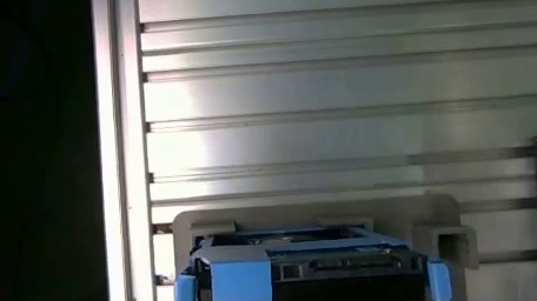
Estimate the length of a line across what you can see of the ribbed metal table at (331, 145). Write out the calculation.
Physical span ≈ 29.7 cm
Opposite edges: (147, 145), (528, 145)
Apparent span = 528 - 147 = 381 px
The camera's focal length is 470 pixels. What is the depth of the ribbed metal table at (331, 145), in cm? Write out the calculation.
Depth = focal length · physical span / apparent span = 470 · 29.7 / 381 = 36.6 cm
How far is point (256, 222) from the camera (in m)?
0.36
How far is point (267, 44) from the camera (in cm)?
36.8
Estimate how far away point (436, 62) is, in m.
0.36
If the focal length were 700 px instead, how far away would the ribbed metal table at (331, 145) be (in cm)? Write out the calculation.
Depth = focal length · physical span / apparent span = 700 · 29.7 / 381 = 54.6 cm
